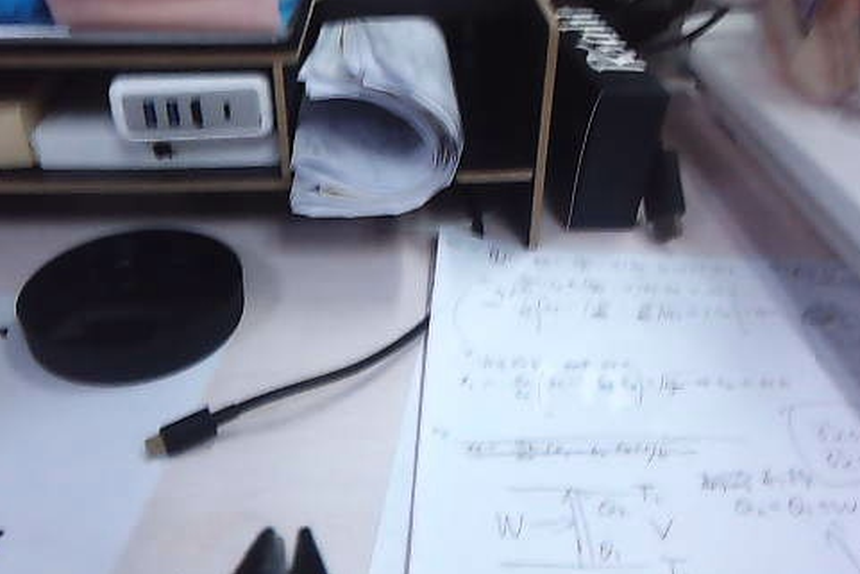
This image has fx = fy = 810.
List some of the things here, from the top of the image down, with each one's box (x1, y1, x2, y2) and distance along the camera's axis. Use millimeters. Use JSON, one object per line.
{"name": "white power strip", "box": [109, 72, 274, 141], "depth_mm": 390}
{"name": "black round disc", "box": [16, 229, 243, 384], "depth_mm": 390}
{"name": "black USB cable", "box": [157, 315, 429, 456], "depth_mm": 304}

